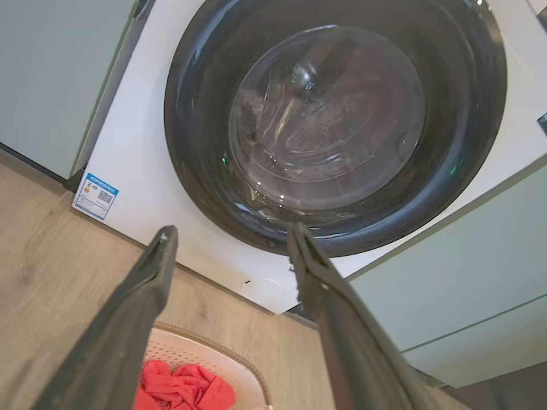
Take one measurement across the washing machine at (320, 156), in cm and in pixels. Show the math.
Physical span ≈ 78.6 cm
Opposite edges: (92, 156), (540, 156)
Span in the image = 540 − 92 = 448 px
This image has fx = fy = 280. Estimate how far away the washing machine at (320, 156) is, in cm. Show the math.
Distance = focal length × physical span / span in the image = 280 × 78.6 / 448 = 49.1 cm
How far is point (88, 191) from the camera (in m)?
0.582
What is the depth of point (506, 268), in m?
0.621
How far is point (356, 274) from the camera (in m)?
0.665
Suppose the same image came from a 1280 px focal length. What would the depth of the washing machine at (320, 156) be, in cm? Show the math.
Distance = focal length × physical span / span in the image = 1280 × 78.6 / 448 = 224.6 cm
